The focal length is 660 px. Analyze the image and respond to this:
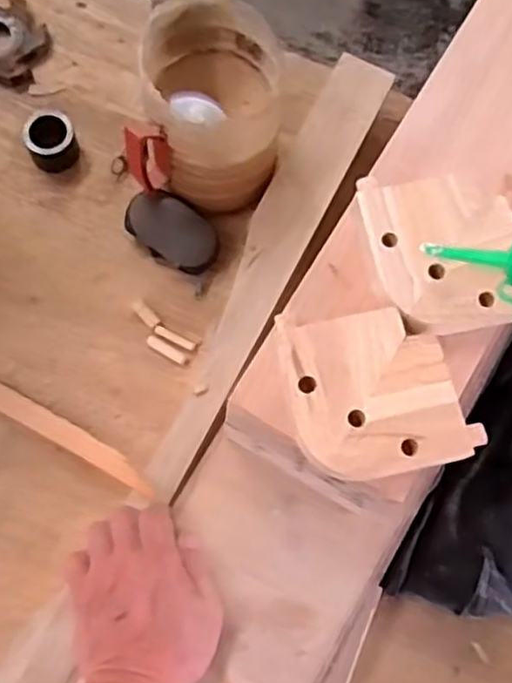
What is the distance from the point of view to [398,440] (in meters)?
0.383

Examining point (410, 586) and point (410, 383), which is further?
point (410, 586)

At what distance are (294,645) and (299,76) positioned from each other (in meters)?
0.520

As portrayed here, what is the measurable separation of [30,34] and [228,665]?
62.1 centimetres

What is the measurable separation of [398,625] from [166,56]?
1.703 ft

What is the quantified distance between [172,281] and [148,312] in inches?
1.56

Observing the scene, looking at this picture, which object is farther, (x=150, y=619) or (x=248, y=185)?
(x=248, y=185)

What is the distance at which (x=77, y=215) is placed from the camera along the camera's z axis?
644mm

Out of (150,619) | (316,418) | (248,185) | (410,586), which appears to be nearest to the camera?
(316,418)

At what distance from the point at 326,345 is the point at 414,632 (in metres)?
0.294

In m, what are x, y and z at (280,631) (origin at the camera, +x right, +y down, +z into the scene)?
(0.018, 0.215, 0.469)

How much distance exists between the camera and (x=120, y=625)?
431mm

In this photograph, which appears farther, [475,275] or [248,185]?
[248,185]

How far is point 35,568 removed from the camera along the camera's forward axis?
0.533m

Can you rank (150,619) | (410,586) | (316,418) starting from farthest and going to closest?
(410,586)
(150,619)
(316,418)

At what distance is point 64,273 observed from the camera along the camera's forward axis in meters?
0.624

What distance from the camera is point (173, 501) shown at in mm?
506

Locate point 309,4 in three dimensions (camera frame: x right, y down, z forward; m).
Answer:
(0.125, -0.800, 1.709)

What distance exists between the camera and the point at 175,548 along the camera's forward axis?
46.2cm

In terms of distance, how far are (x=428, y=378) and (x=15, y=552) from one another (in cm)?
37.3

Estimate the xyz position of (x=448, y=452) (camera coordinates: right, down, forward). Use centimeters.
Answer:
(11.0, 6.6, 38.2)

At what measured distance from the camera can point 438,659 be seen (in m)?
0.535

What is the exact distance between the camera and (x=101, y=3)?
0.709 m
